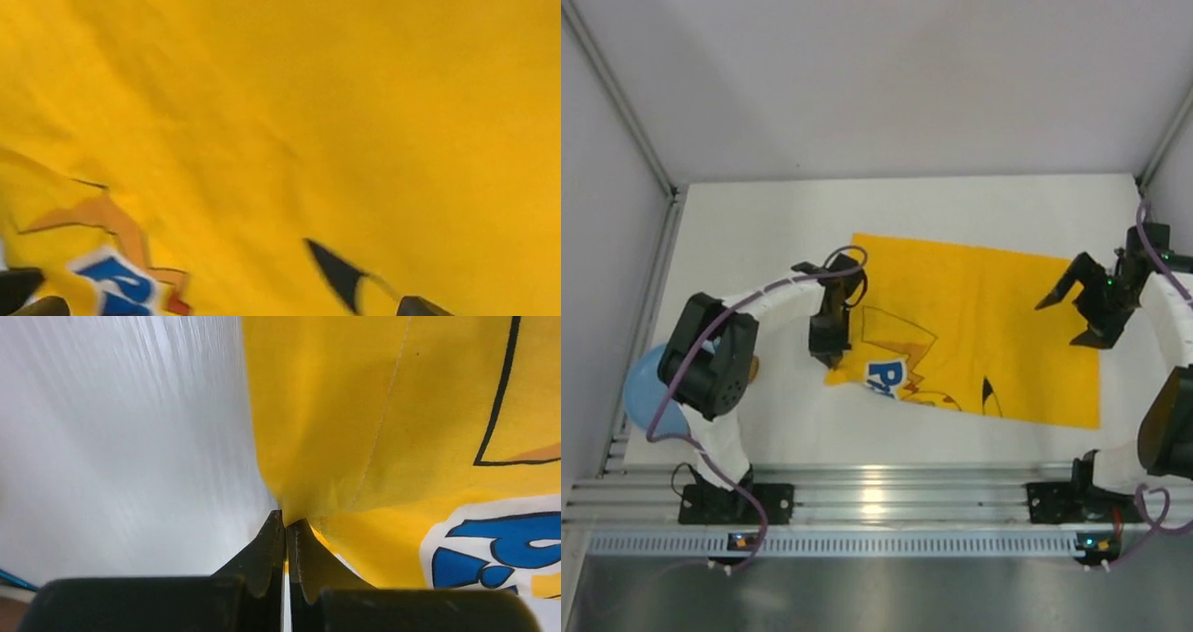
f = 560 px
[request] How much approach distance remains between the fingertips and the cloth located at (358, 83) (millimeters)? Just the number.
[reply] 103
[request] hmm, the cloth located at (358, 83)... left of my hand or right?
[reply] right
